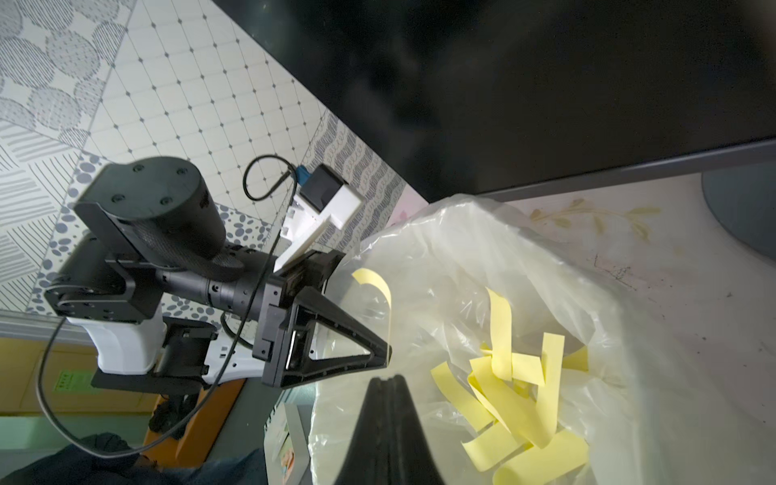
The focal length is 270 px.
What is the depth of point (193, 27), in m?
0.498
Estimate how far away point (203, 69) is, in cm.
52.4
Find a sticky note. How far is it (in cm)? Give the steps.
Position in the image: (462, 399)
Edge pixels: (435, 367), (485, 425)
Apparent span = sqrt((485 - 435)^2 + (425 - 367)^2) = 77 px
Real span ≈ 6.5 cm
Depth = focal length * real span / apparent span = 270 * 6.5 / 77 = 22.8 cm
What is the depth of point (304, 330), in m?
0.191
